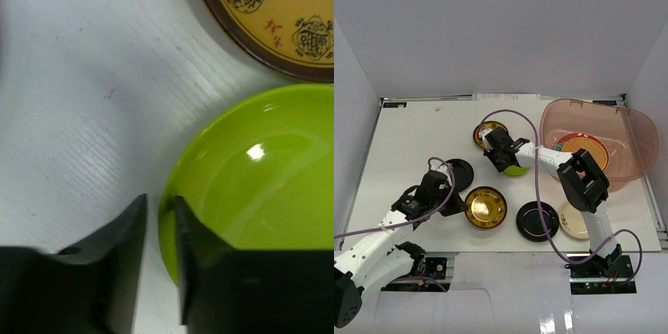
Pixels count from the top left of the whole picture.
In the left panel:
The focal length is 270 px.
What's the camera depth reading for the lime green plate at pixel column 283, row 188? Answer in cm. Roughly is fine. 16
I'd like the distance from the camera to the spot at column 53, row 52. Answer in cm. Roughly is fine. 13
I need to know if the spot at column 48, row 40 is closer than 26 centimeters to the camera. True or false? true
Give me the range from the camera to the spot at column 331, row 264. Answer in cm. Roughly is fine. 3
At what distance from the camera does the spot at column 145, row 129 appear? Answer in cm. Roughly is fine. 15
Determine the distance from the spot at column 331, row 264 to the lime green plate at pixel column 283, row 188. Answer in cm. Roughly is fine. 13
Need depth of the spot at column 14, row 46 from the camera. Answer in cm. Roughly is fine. 13
